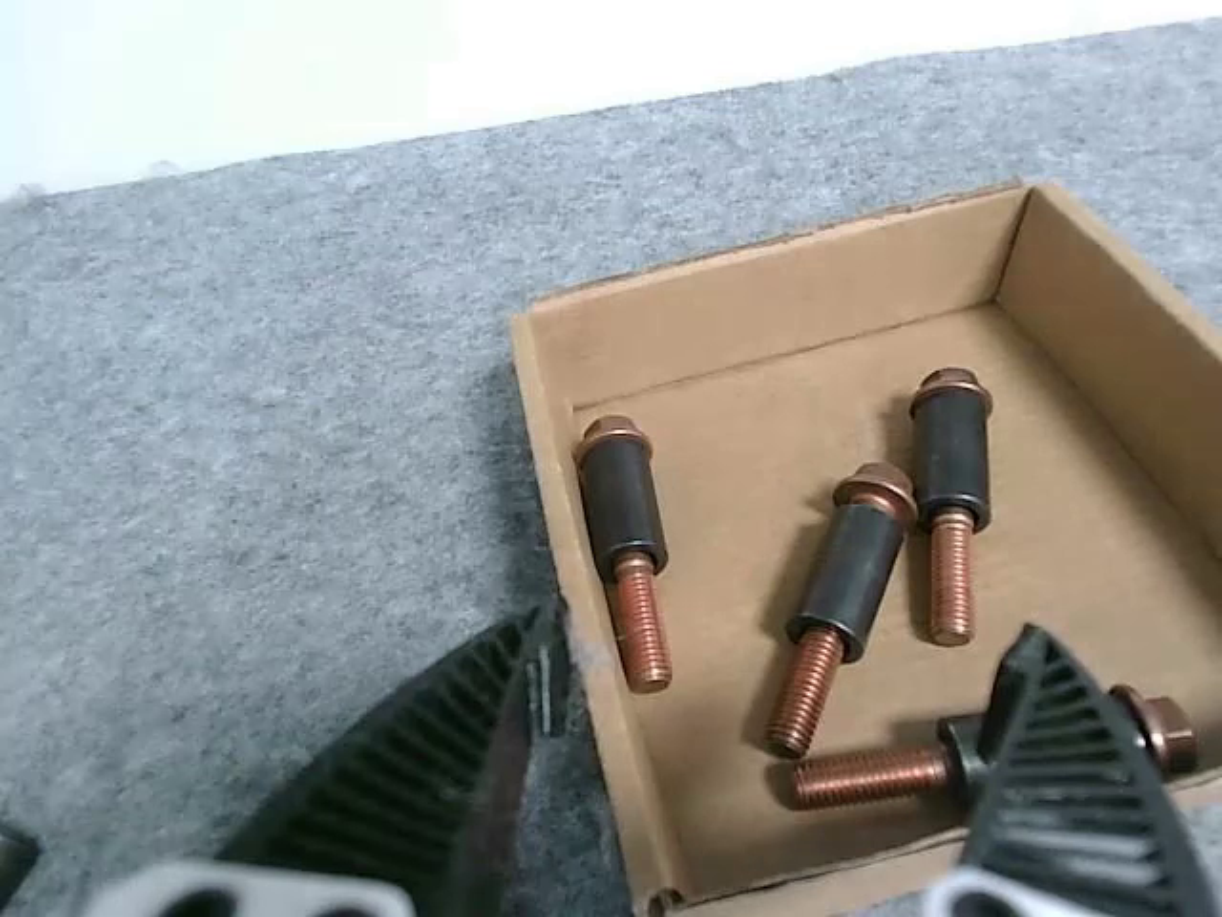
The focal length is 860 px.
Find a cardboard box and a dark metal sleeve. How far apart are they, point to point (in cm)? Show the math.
Cardboard box: pixel (770, 362), depth ≈ 26.1 cm
Dark metal sleeve: pixel (863, 539), depth ≈ 19.9 cm
Offset in the image plane ≈ 4.9 cm
Depth offset = 26.1 - 19.9 = 6.2 cm
Straight-line distance = sqrt(offset in the image plane^2 + depth offset^2) = sqrt(4.9^2 + 6.2^2) = 7.9 cm
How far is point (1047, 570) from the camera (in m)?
0.205
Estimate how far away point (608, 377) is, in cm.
25.2
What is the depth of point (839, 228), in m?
0.238
